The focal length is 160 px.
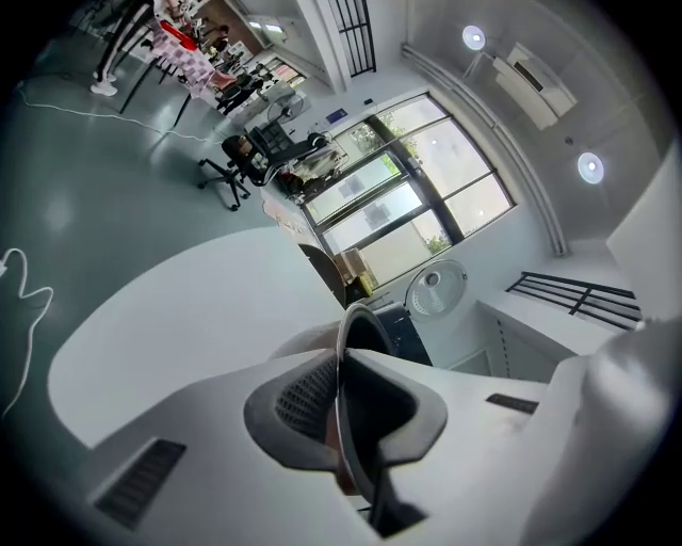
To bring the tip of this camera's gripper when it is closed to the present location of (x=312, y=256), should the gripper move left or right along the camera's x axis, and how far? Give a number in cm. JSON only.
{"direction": "left", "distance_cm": 17.6}

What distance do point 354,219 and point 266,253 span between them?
130.46 inches

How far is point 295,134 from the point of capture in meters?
3.163

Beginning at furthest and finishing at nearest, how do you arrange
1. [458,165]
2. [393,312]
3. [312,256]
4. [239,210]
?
[458,165], [239,210], [312,256], [393,312]

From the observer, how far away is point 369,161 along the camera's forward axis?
10.625 ft

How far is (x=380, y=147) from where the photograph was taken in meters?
3.104

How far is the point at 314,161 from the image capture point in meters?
2.915

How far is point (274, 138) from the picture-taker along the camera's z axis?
3.039m

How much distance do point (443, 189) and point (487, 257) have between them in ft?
5.654

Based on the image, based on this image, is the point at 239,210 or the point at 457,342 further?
the point at 457,342

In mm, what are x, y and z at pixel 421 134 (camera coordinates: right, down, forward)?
(1941, -3202, 2922)

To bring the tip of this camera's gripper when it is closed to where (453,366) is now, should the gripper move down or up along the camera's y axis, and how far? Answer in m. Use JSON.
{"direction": "down", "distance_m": 2.171}

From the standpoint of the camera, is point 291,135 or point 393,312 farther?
point 291,135

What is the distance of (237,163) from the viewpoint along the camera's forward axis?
114.1cm

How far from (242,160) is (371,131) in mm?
3497

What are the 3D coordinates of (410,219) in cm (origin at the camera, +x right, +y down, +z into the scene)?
(151.8, -108.5, 319.7)

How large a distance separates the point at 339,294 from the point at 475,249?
3276 mm

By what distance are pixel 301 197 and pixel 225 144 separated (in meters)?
2.413

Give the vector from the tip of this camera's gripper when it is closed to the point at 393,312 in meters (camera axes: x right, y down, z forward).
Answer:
(0.144, 0.067, 0.321)

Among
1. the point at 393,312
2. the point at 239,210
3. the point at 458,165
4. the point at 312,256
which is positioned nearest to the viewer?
the point at 393,312

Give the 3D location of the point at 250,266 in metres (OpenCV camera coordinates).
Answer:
(-0.175, -0.008, 0.298)

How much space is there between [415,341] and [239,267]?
423 mm

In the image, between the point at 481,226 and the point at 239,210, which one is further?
the point at 481,226

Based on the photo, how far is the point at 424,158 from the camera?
2.978 metres

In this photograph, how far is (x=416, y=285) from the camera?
1.716 feet

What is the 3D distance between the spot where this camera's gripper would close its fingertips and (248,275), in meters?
0.250

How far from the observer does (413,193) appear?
10.273 feet
